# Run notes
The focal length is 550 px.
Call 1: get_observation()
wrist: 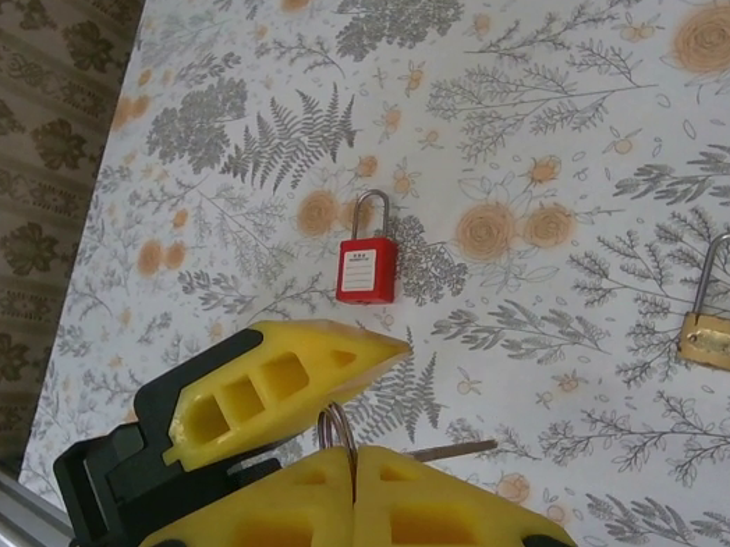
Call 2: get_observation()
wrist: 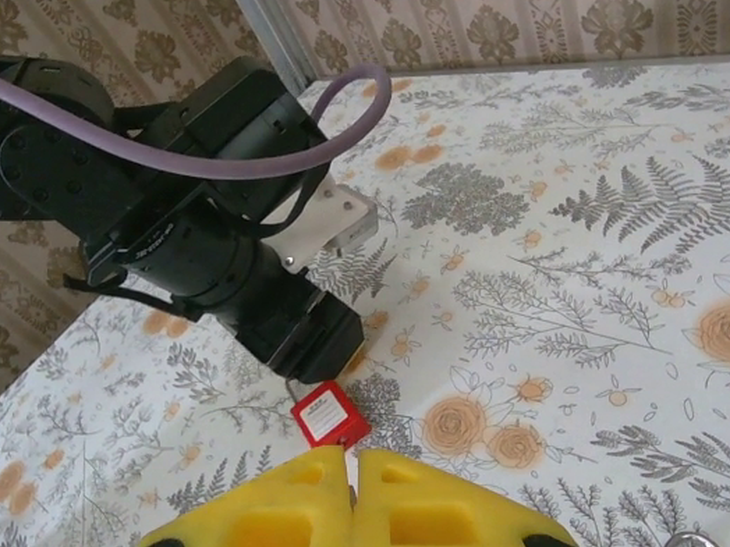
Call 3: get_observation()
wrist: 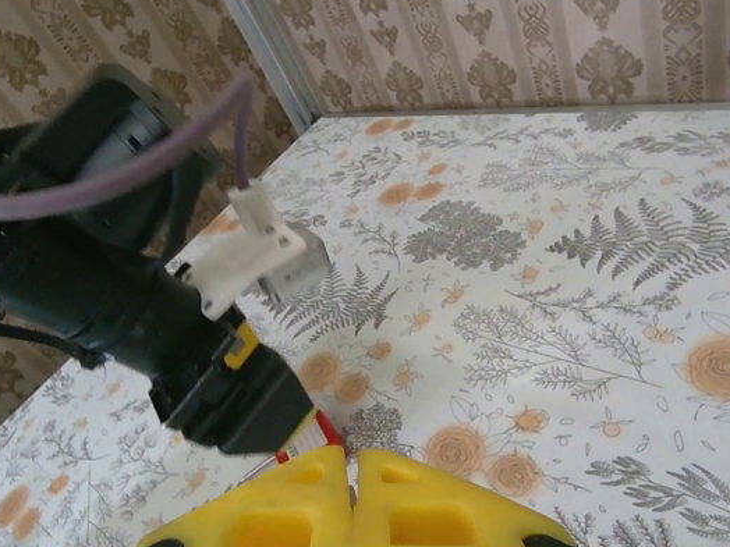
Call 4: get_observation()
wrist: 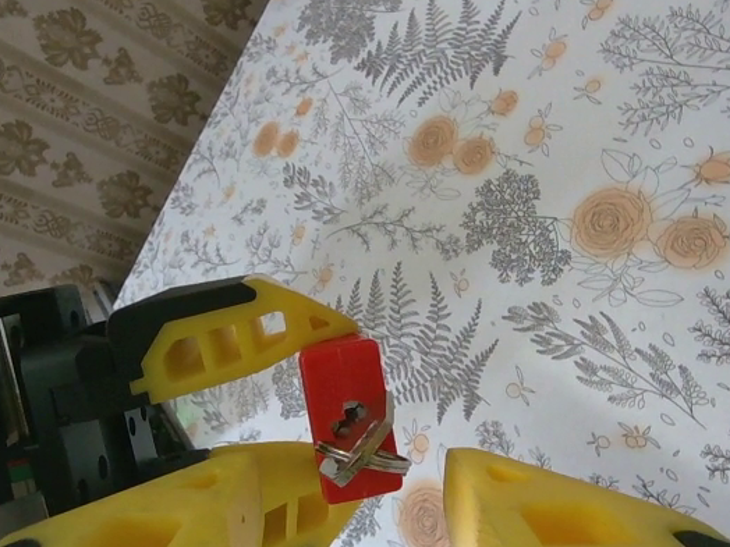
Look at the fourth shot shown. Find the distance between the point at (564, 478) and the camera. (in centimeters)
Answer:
7.9 cm
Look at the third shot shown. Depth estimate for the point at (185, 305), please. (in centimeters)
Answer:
28.5 cm
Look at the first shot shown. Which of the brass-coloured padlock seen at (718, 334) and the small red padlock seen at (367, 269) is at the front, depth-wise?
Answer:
the brass-coloured padlock
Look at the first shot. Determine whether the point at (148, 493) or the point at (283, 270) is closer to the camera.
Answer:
the point at (148, 493)
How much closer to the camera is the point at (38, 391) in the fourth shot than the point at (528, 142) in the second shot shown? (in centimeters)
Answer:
38.2 cm
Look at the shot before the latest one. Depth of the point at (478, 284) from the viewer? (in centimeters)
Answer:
46.2 cm
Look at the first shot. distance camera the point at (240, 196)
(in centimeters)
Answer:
50.6 cm
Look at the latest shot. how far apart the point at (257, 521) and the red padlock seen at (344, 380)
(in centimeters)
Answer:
4.7 cm
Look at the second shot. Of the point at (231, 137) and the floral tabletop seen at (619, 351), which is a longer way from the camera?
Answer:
the floral tabletop seen at (619, 351)
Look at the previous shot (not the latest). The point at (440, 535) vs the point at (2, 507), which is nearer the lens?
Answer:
the point at (440, 535)
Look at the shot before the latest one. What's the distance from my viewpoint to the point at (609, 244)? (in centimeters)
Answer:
43.5 cm
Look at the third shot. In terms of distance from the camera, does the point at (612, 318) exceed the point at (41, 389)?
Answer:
nope
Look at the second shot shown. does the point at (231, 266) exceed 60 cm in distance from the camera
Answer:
nope
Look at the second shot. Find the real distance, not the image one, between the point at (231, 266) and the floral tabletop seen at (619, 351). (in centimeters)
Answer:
23.8 cm
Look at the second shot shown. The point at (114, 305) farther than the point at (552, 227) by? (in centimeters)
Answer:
20.4 cm
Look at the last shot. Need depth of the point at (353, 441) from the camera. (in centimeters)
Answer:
13.5 cm
